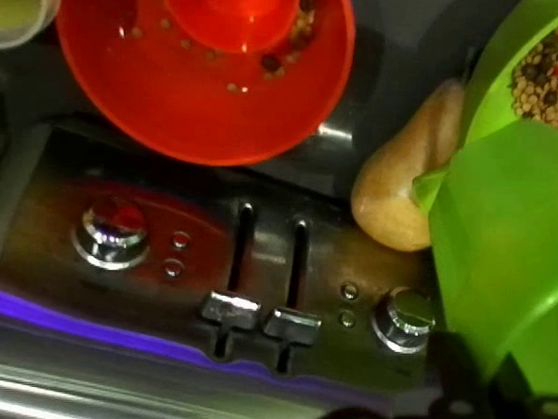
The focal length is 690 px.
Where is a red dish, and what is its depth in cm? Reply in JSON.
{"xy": [221, 113], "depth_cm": 39.1}
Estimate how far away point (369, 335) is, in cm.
40.1
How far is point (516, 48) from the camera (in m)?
0.30
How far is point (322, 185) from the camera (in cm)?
45.6
